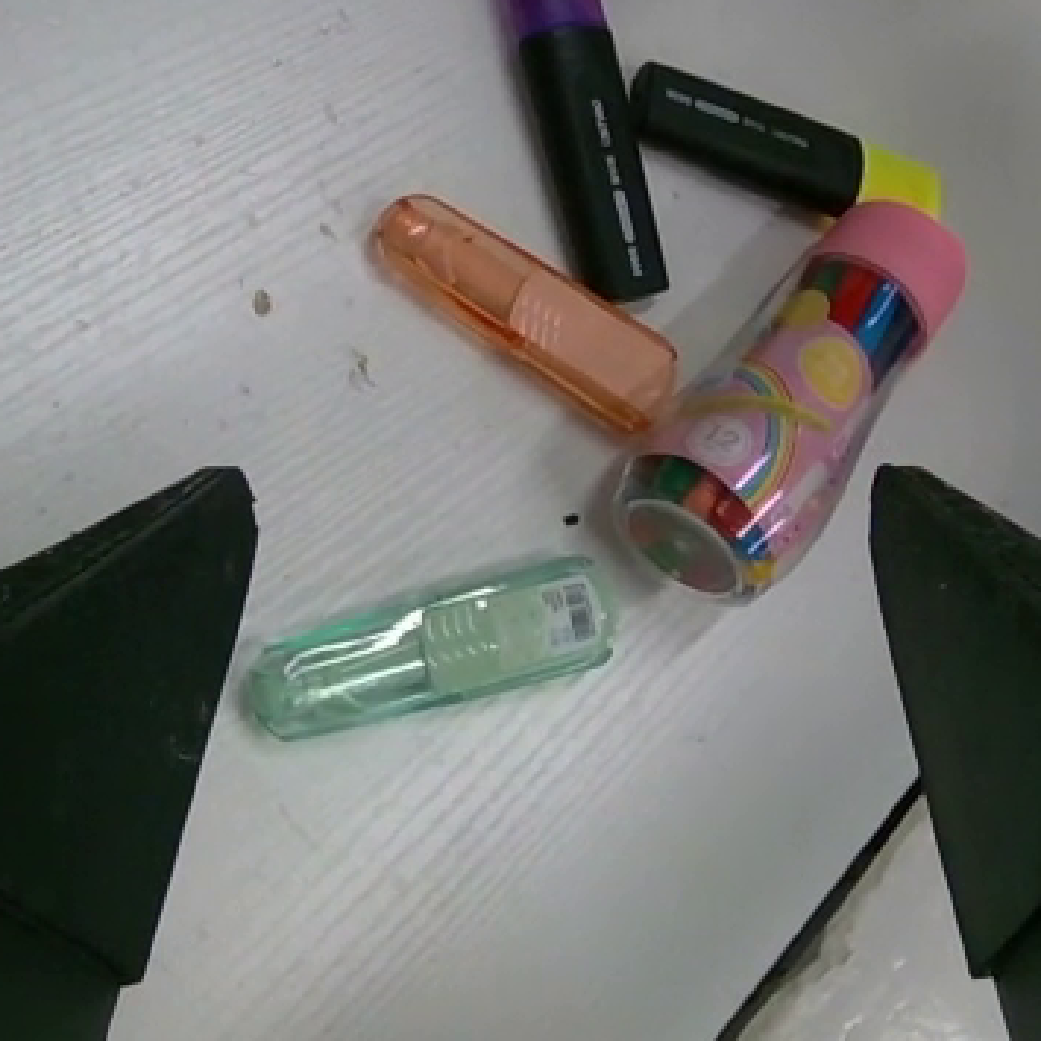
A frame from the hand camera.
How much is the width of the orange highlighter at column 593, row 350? The real width of the orange highlighter at column 593, row 350 is roughly 2.4 cm.
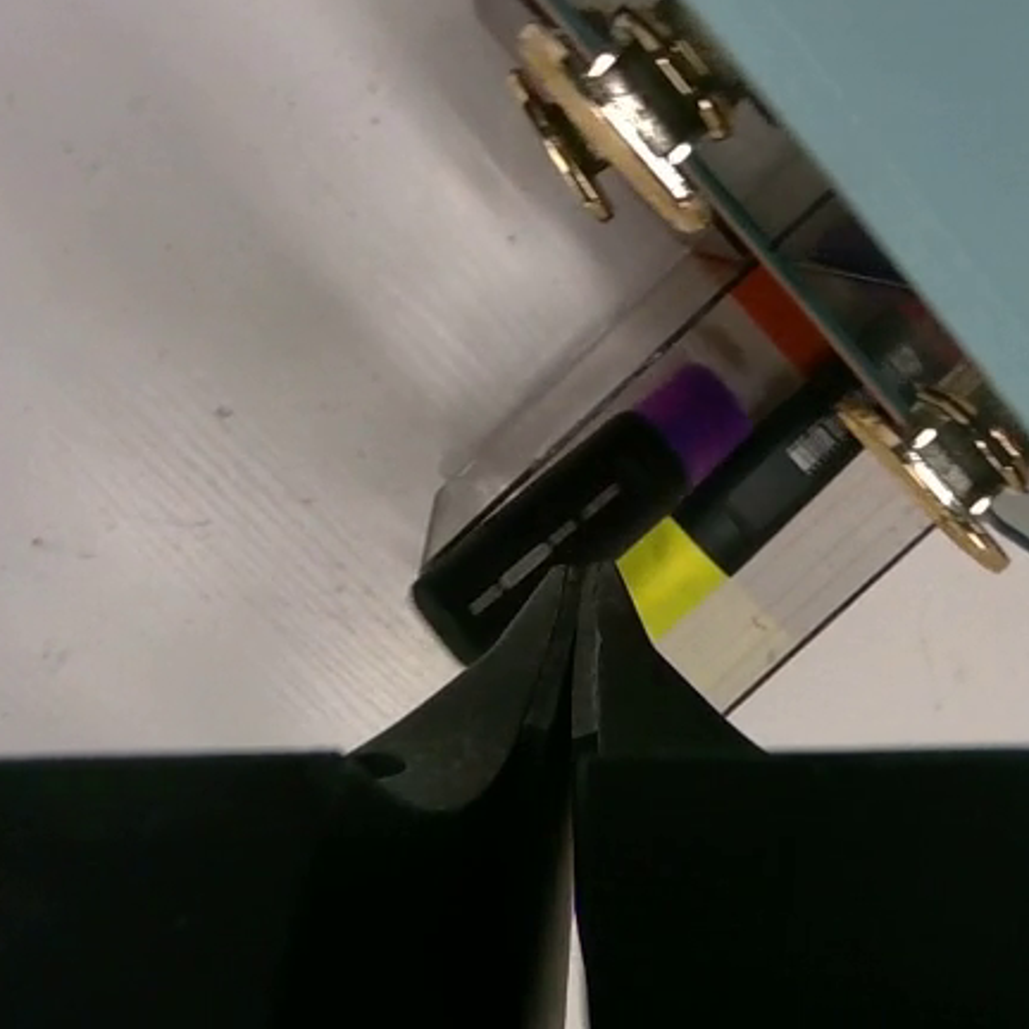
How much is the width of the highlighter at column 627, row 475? The real width of the highlighter at column 627, row 475 is roughly 2.5 cm.
